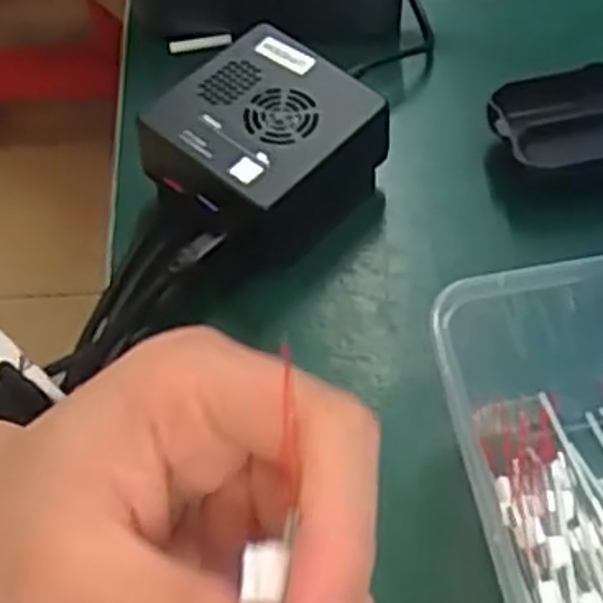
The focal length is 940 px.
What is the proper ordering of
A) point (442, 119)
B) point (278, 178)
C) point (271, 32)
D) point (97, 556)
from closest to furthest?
1. point (97, 556)
2. point (278, 178)
3. point (271, 32)
4. point (442, 119)

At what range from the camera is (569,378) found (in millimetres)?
358

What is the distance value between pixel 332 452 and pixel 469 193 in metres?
0.272

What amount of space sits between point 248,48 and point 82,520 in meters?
0.257

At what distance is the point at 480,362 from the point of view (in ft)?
1.160

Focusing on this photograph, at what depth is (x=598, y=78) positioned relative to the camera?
41.7 cm

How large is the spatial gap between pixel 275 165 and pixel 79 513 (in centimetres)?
20.0

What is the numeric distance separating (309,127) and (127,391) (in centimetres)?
20.2

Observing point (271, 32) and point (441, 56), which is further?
point (441, 56)

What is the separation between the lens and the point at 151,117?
0.367m

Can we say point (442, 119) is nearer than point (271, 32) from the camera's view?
No

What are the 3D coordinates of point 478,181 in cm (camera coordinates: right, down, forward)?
(8.1, -5.4, 41.7)

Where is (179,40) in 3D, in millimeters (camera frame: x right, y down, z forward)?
(-59, -128, 454)

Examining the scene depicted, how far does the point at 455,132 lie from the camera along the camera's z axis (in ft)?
1.427

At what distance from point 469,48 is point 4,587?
35.8 centimetres

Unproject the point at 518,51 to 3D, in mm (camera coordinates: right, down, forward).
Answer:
(108, -125, 454)

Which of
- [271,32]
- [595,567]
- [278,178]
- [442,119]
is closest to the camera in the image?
[595,567]

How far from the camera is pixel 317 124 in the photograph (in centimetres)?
36.5

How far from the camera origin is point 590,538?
31.7 centimetres

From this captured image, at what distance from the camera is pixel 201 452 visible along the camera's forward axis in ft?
0.613

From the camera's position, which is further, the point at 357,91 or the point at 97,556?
the point at 357,91

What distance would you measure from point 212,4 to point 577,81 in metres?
0.177

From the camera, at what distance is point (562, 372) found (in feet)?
1.179
